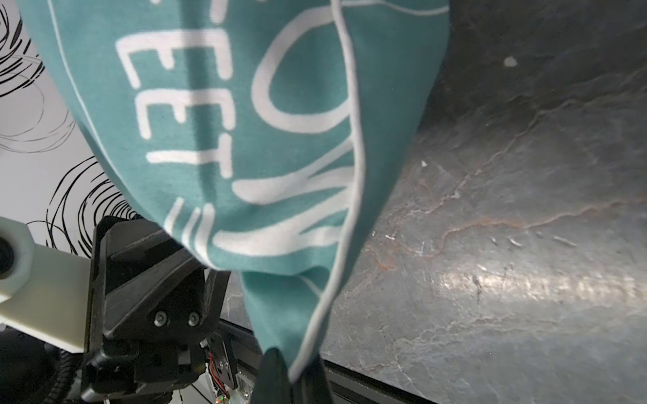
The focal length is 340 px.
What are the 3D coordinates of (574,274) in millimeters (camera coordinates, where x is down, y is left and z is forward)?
(25, -94, 141)

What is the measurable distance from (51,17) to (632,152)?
0.604 feet

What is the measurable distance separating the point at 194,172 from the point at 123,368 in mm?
162

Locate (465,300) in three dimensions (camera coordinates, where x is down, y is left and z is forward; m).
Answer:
(0.044, -0.068, 0.178)

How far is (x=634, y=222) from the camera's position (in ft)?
0.408

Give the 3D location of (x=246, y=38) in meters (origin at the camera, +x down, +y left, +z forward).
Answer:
(-0.036, 0.018, 0.075)

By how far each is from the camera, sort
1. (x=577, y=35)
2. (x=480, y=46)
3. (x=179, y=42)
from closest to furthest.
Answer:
(x=179, y=42), (x=577, y=35), (x=480, y=46)

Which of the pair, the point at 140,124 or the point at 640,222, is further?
the point at 640,222

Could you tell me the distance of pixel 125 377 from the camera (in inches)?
7.54

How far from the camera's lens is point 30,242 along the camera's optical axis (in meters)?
0.162

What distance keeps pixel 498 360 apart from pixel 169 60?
182 mm

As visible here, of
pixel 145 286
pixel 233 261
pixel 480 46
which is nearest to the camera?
pixel 233 261

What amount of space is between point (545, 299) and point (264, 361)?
0.400 ft

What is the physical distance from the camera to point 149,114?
83 mm

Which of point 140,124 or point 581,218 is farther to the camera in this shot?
point 581,218

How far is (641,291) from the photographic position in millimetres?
128

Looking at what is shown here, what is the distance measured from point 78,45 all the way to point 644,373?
206mm

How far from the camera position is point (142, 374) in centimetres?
19.1

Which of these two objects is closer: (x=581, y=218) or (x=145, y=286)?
(x=581, y=218)

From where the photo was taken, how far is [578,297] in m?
0.142

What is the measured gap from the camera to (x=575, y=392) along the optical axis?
0.500 feet

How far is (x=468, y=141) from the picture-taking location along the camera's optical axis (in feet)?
0.514

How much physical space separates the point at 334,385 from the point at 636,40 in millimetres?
257
